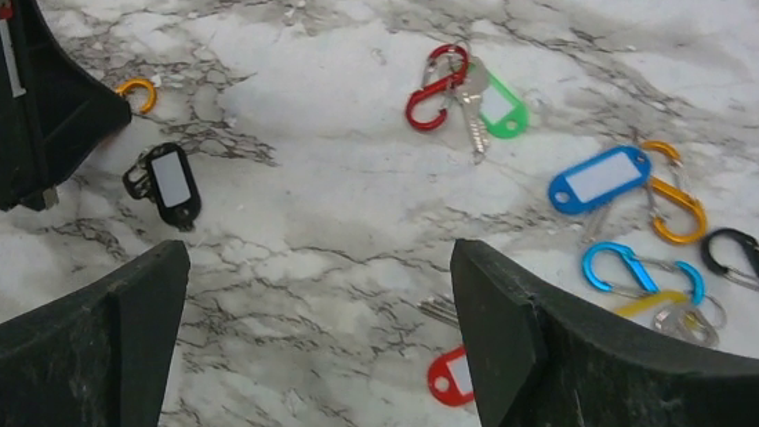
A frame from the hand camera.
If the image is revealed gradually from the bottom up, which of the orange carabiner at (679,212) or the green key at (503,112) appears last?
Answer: the green key
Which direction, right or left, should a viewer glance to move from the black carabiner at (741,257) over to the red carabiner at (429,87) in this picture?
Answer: left
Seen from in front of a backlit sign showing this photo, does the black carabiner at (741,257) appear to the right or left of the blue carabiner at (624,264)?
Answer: right
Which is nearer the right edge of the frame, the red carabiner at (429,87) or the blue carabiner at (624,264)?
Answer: the blue carabiner
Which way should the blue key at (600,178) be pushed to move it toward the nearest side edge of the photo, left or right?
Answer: right
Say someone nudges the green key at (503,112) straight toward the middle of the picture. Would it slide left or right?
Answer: left
